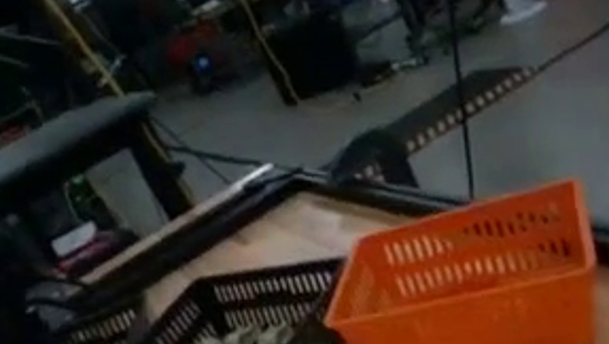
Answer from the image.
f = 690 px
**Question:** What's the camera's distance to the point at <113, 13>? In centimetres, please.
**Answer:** Approximately 500.4 centimetres.

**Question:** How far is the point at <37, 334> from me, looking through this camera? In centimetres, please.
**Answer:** Approximately 71.3 centimetres.

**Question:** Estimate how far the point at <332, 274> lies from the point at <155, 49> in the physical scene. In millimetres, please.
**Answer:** Approximately 4918 millimetres.

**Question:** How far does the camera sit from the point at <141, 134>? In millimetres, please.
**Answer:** Approximately 1277 millimetres.

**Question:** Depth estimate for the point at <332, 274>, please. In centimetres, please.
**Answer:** Approximately 50.6 centimetres.

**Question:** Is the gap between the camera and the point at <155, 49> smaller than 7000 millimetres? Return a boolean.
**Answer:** True

